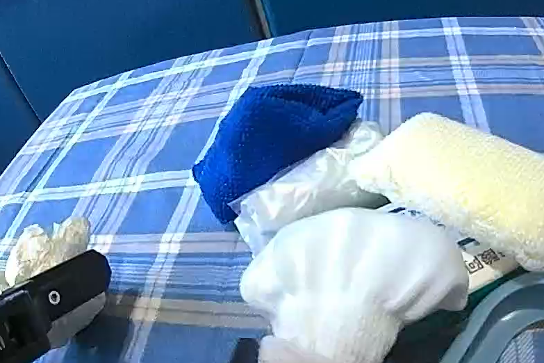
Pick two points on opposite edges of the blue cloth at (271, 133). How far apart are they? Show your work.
Physical span ≈ 3.6 cm
Endpoints: (241, 95), (294, 163)
Span in pixels = √((294 − 241)² + (163 − 95)²) = 86 px
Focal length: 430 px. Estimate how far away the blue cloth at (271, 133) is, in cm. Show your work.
Depth = focal length × physical span / span in pixels = 430 × 3.6 / 86 = 18.0 cm
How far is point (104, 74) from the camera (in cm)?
50.5
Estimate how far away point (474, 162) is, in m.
0.137
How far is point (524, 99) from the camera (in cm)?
21.9
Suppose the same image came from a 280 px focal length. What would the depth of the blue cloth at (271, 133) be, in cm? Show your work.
Depth = focal length × physical span / span in pixels = 280 × 3.6 / 86 = 11.7 cm
